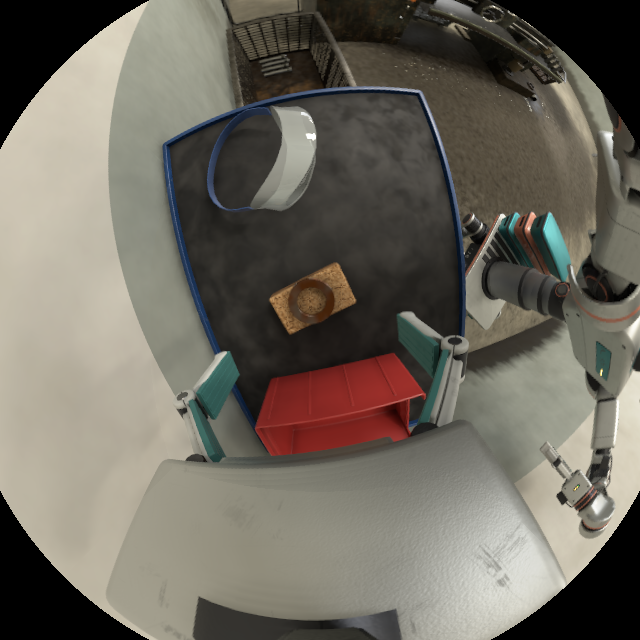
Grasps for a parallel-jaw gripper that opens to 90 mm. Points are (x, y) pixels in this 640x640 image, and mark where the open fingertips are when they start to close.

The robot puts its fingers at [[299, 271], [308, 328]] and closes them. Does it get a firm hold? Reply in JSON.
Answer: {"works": true}

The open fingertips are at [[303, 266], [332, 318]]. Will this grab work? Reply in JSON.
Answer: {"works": true}

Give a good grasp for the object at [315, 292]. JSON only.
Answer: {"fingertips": [[299, 270], [318, 324]]}

